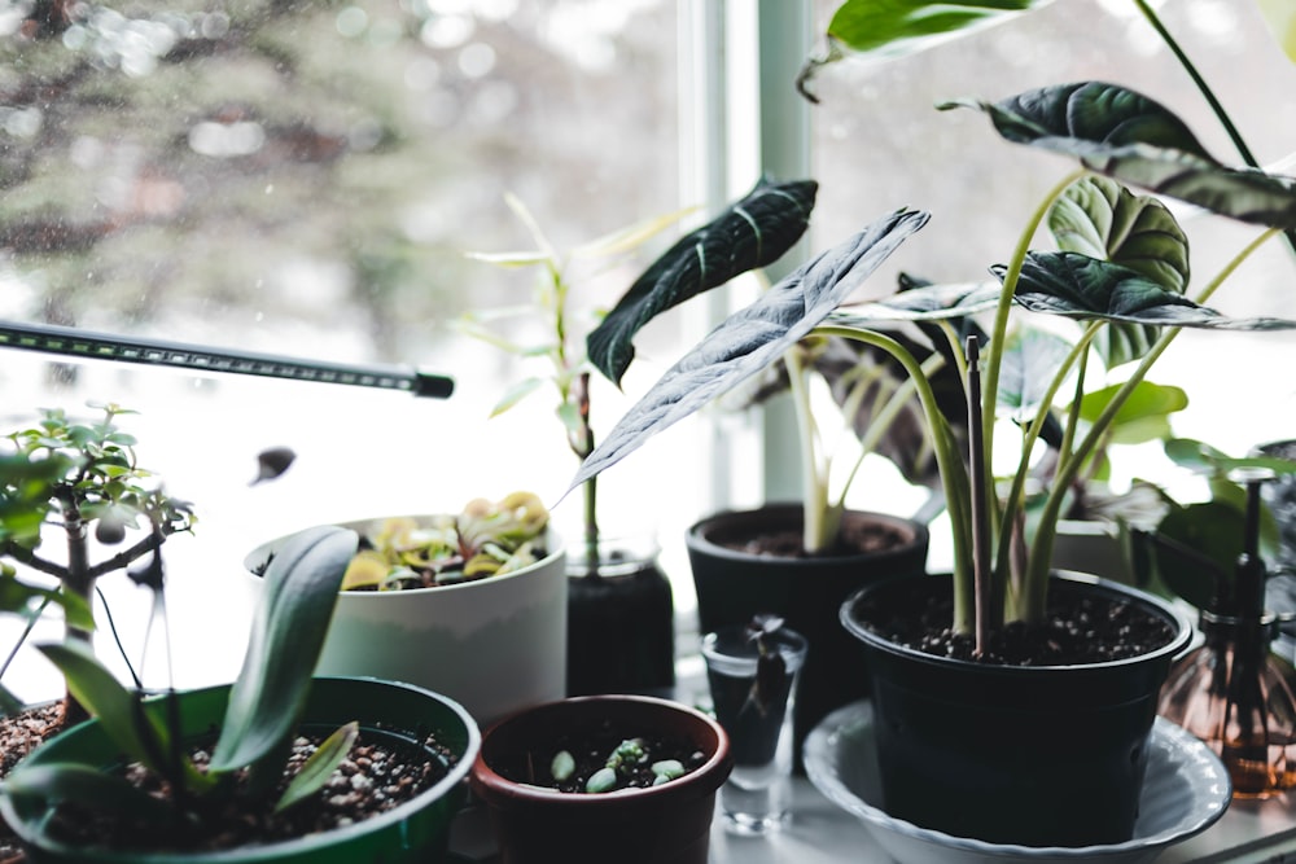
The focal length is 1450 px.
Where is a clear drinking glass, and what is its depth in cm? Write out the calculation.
Pixel: (754, 722)
Edges: (749, 628), (760, 833)
Span in the image = √((760 - 749)² + (833 - 628)²) = 205 px
True span ≈ 9.0 cm
Distance from the camera = focal length · true span / span in the image = 1450 · 9.0 / 205 = 63.7 cm
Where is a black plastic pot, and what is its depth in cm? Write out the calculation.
Pixel: (1012, 732)
Edges: (875, 714), (1145, 748)
Span in the image = √((1145 - 875)² + (748 - 714)²) = 272 px
True span ≈ 10.5 cm
Distance from the camera = focal length · true span / span in the image = 1450 · 10.5 / 272 = 56.0 cm
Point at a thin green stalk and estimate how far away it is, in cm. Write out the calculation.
Pixel: (1095, 433)
Edges: (1025, 606), (1272, 228)
Span in the image = √((1272 - 1025)² + (606 - 228)²) = 452 px
True span ≈ 18.5 cm
Distance from the camera = focal length · true span / span in the image = 1450 · 18.5 / 452 = 59.3 cm
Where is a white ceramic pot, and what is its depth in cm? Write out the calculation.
Pixel: (456, 636)
Edges: (246, 566), (565, 641)
Span in the image = √((565 - 246)² + (641 - 566)²) = 328 px
True span ≈ 13.3 cm
Distance from the camera = focal length · true span / span in the image = 1450 · 13.3 / 328 = 58.8 cm
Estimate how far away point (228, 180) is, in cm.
71.1
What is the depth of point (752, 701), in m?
0.63
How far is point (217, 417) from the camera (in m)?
0.74
